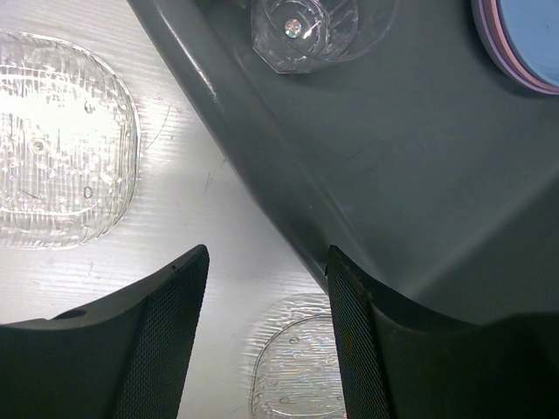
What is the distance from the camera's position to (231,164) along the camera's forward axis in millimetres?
142

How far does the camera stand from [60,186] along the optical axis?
253 mm

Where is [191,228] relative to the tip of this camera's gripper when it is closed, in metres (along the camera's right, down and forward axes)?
(-0.066, -0.004, 0.133)

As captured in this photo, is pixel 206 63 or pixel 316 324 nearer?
pixel 206 63

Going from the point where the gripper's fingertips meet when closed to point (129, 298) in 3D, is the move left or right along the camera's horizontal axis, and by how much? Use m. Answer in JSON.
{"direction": "left", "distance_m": 0.032}

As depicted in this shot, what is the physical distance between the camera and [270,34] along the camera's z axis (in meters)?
0.253

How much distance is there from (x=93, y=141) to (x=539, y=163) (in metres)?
0.414

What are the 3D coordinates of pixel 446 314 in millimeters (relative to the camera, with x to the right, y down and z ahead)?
(151, 92, 307)

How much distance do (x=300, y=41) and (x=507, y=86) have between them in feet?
0.682

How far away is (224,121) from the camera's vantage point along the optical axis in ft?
0.437

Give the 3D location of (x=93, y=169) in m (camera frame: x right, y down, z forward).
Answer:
(-0.139, -0.032, 0.256)

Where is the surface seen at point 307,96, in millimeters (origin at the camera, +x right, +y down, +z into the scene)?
(23, -95, 280)

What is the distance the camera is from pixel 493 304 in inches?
11.53

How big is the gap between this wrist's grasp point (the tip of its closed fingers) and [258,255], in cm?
15.4

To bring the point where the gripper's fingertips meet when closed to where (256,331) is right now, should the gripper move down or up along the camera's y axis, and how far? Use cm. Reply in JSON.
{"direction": "down", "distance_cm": 9.3}

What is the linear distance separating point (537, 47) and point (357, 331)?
317 mm

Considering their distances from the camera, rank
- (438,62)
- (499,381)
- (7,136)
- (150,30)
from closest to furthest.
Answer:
(499,381), (150,30), (7,136), (438,62)

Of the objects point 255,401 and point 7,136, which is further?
point 255,401

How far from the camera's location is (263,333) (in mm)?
318

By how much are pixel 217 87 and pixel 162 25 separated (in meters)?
0.028

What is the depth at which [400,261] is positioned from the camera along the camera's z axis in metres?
0.331

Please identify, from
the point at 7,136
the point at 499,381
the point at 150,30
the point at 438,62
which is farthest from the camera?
the point at 438,62

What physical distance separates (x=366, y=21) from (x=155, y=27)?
154 mm

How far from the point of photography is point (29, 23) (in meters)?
0.229

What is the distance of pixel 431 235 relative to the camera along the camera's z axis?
1.096 feet

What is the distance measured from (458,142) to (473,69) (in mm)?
66

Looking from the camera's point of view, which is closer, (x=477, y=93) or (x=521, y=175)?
(x=477, y=93)
